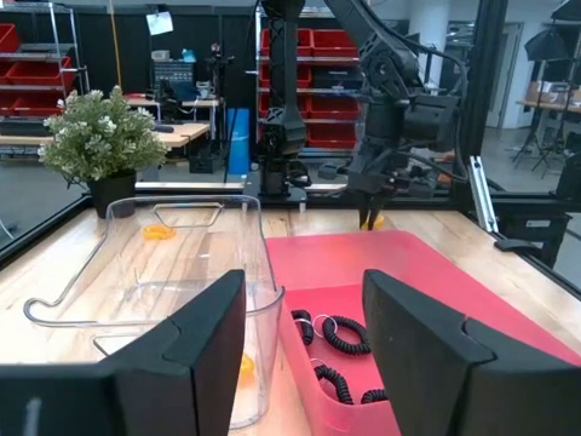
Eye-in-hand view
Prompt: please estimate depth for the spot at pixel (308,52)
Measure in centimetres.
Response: about 355.7 centimetres

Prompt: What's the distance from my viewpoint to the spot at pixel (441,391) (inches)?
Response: about 2.7 inches

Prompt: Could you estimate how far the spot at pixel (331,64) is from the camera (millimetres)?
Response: about 3562 millimetres

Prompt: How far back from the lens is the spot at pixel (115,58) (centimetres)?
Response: about 349.4 centimetres

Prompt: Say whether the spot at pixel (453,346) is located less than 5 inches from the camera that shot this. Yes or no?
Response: yes

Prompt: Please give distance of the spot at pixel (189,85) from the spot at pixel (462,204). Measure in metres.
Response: about 3.210 metres

